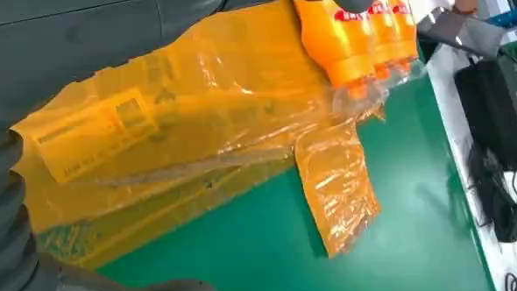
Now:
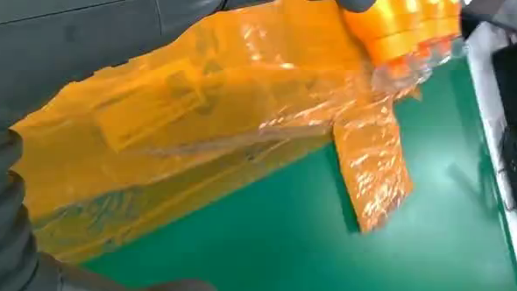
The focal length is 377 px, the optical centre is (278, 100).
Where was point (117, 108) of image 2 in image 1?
[64, 139]
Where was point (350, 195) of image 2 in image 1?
[315, 218]
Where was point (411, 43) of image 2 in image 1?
[368, 65]
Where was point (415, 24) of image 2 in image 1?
[372, 47]
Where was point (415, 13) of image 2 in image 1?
[372, 37]
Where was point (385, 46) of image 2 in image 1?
[342, 68]
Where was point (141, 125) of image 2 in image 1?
[89, 156]
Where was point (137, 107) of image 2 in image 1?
[85, 137]
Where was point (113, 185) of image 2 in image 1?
[58, 219]
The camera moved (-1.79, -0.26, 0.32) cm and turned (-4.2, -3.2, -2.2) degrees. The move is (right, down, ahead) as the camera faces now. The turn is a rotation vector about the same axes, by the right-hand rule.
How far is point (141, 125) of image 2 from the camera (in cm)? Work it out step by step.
Match in image 1: (89, 156)
Lens distortion: small
Corrected for the turn = (89, 156) rotated by (4.2, 3.2, 2.2) degrees = (115, 120)
Disparity in x = 115 - 141 = -26 px
Pixels from centre = 115 - 278 = -163 px
Depth = (focal length * move right - pixels from centre * move ahead) / disparity = (377 * (-1.79) - (-163) * 0.32) / (-26) = (-674.83 - (-52.16)) / (-26) = -622.67 / (-26) = 23.9 cm
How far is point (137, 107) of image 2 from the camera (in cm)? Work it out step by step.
Match in image 1: (85, 137)
Lens distortion: small
Corrected for the turn = (85, 137) rotated by (4.2, 3.2, 2.2) degrees = (111, 102)
Disparity in x = 111 - 137 = -26 px
Pixels from centre = 111 - 278 = -167 px
Depth = (focal length * move right - pixels from centre * move ahead) / disparity = (377 * (-1.79) - (-167) * 0.32) / (-26) = (-674.83 - (-53.44)) / (-26) = -621.39 / (-26) = 23.9 cm
